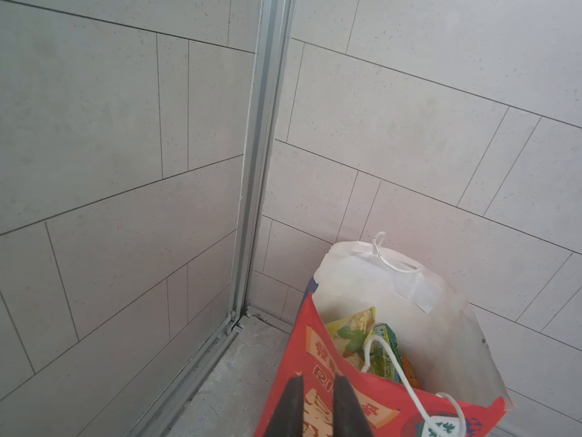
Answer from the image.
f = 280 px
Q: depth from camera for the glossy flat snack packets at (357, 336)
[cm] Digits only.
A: 32
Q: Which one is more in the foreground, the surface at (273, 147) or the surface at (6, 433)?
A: surface at (6, 433)
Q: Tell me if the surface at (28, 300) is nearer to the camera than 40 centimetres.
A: Yes.
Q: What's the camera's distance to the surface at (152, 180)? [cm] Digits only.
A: 29
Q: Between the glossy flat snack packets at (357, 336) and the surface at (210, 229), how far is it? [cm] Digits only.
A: 25
